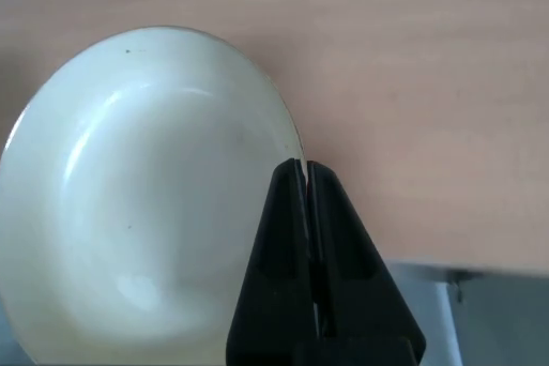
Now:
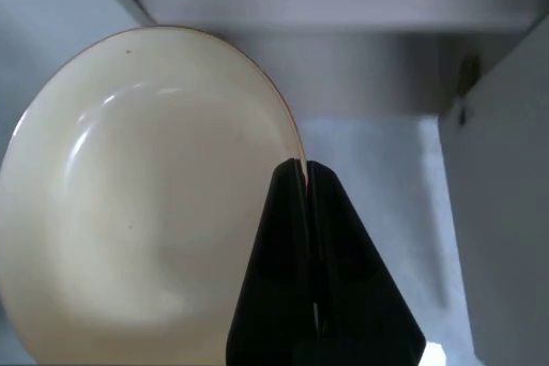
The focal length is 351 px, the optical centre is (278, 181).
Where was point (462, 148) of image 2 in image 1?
[464, 317]
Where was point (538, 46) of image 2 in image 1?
[495, 282]
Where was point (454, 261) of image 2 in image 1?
out of view
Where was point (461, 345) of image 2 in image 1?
out of view
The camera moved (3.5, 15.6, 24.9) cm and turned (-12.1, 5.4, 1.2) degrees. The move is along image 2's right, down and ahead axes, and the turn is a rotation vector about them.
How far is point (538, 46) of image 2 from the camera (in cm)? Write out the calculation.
Match in image 1: (495, 282)
Lens distortion: small
Without the rotation = (495, 282) rotated by (12.1, -5.4, -1.2) degrees = (446, 198)
Parallax in y = 198 - 46 = 152 px
Pixels from centre = 198 - 181 = 17 px
Depth = (focal length * move down - pixels from centre * move ahead) / parallax = (351 * 15.6 - 17 * 24.9) / 152 = (5475.6 - 423.3) / 152 = 5052.3 / 152 = 33.2 cm
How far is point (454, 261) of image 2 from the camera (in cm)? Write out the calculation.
Match in image 1: out of view, so can't triangulate
Estimated depth: about 66.8 cm
